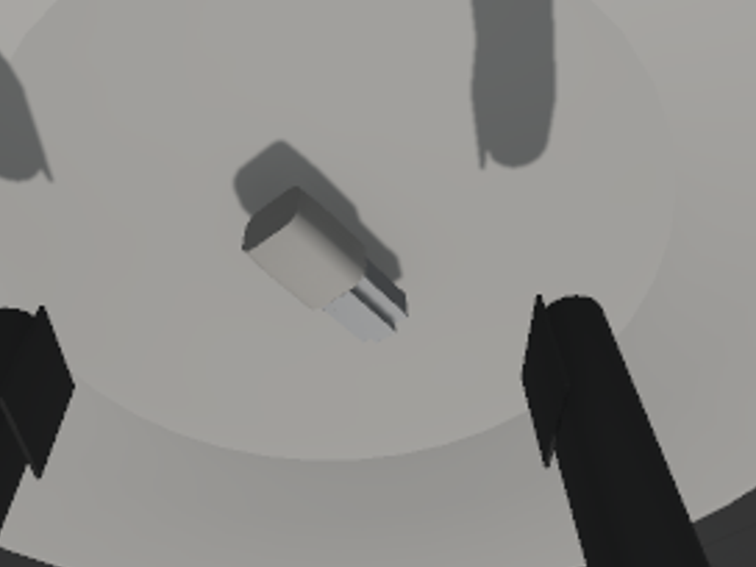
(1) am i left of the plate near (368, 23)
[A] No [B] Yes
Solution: B
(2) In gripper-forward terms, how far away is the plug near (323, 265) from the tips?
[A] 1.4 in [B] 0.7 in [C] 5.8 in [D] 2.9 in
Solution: B
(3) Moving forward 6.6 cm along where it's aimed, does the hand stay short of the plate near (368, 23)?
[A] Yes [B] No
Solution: B
